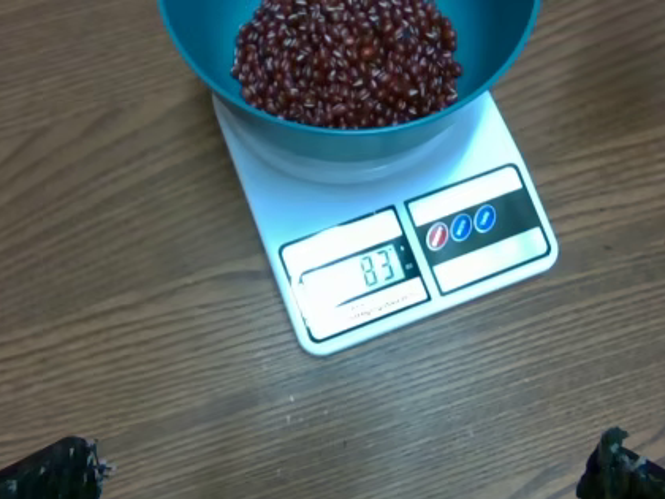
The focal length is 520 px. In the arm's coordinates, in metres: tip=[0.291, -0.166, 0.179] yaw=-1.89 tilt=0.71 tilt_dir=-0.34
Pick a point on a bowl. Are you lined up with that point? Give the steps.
Bowl: at (505, 38)
Spot straight below the gripper: (338, 437)
Offset right in the picture ≈ 0.071 m
Offset up in the picture ≈ 0.176 m
Picture right, in the arm's axes = (cos(yaw), sin(yaw)) = (cos(-1.89), sin(-1.89)) = (-0.314, -0.949)
Picture up, in the arm's axes = (-sin(yaw), cos(yaw)) = (0.949, -0.314)
Move = offset right × picture right + offset up × picture up = 0.071 × (-0.314, -0.949) + 0.176 × (0.949, -0.314) = (0.145, -0.123) m
Target = tip + move = (0.291, -0.166) + (0.145, -0.123) = (0.436, -0.289) m
Distance to move = √(0.145² + (-0.123)²) = 0.190 m
Lined up (within 0.02 m)? 0.190 ≥ 0.02, so no
